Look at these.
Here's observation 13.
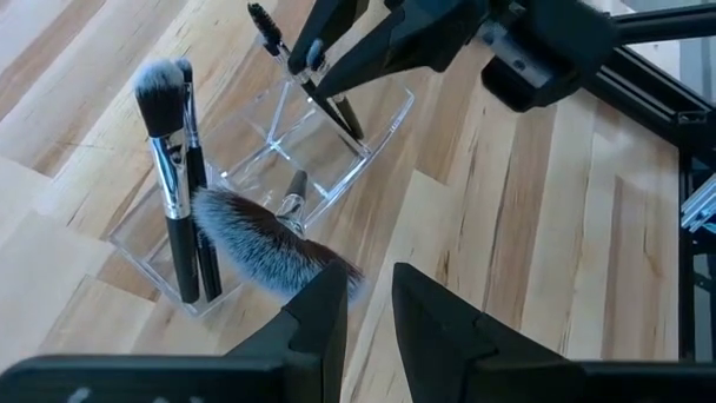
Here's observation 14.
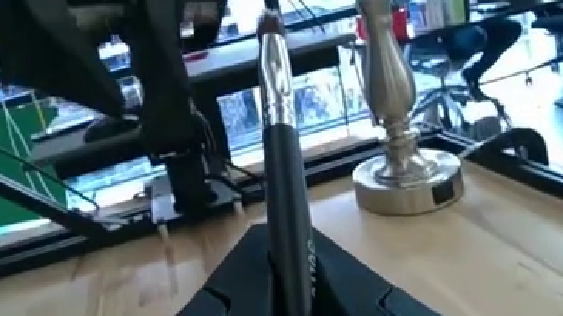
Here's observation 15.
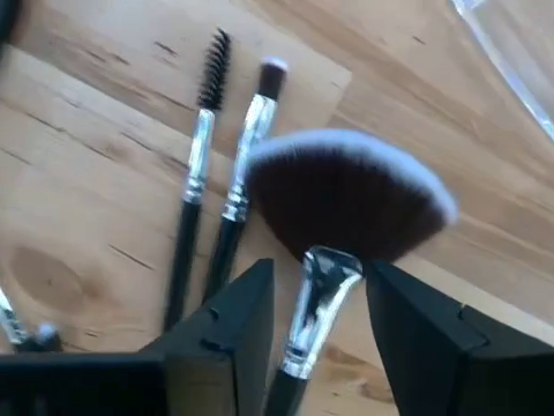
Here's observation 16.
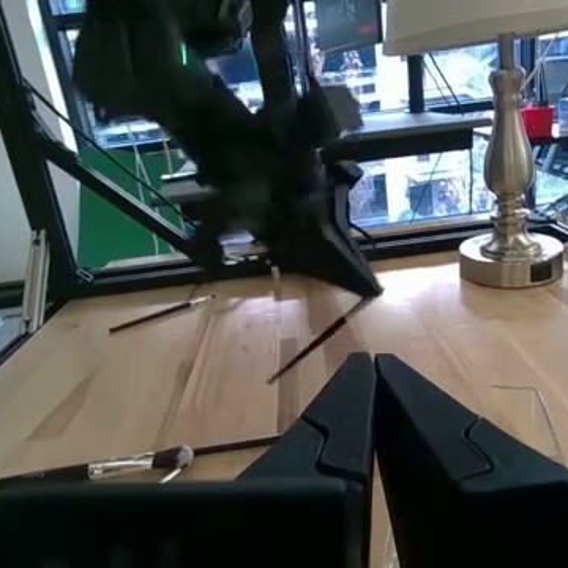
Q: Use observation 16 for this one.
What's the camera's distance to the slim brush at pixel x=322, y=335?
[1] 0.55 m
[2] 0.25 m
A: [1] 0.55 m
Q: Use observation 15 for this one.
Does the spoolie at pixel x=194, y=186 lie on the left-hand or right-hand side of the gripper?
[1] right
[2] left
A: [2] left
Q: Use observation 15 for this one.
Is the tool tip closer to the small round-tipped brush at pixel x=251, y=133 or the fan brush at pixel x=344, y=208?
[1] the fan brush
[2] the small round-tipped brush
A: [1] the fan brush
